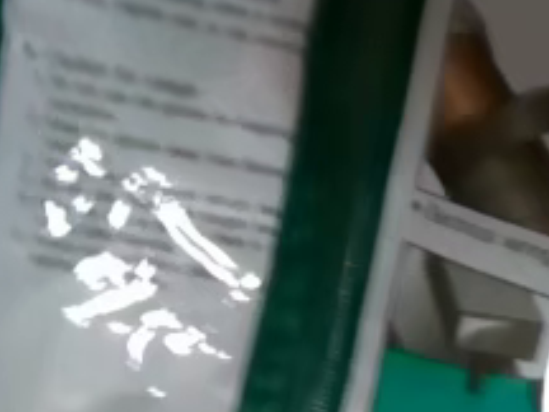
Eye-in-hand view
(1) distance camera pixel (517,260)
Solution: approximately 0.129 m
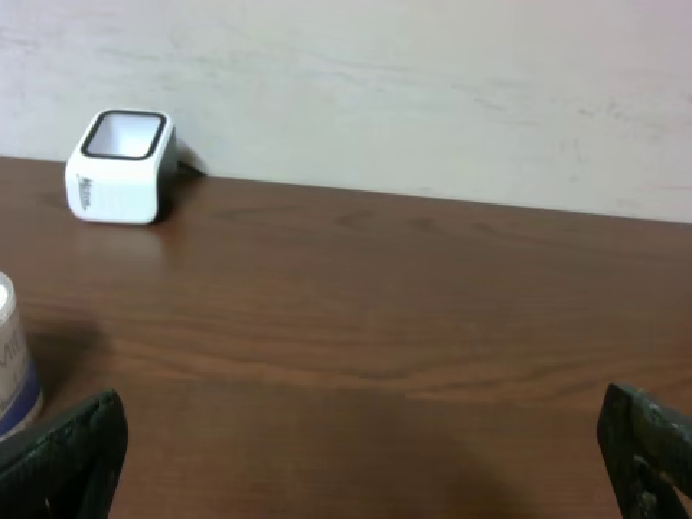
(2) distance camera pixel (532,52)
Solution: approximately 0.531 m
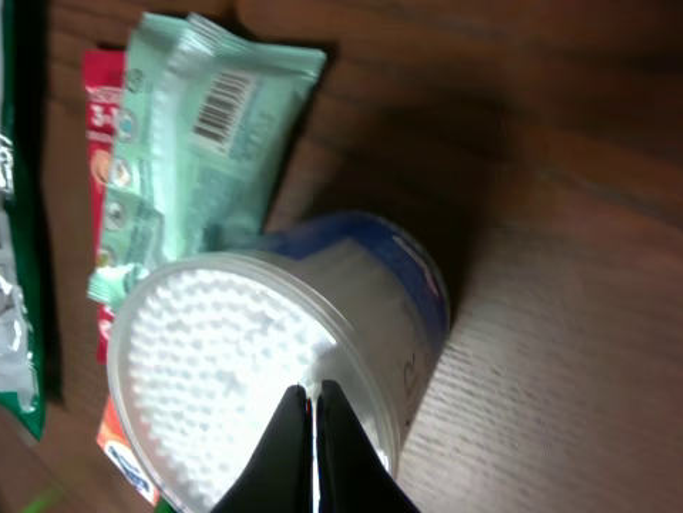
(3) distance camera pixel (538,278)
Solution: approximately 0.151 m
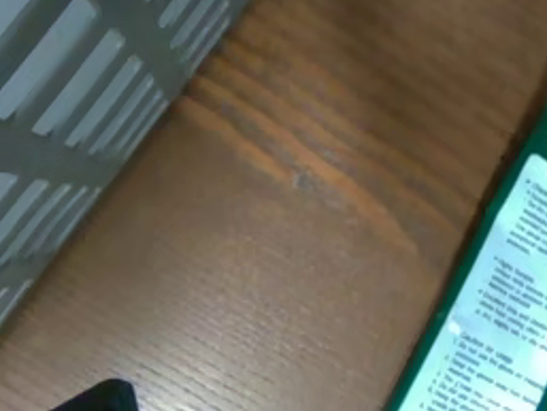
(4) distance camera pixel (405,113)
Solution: approximately 0.294 m
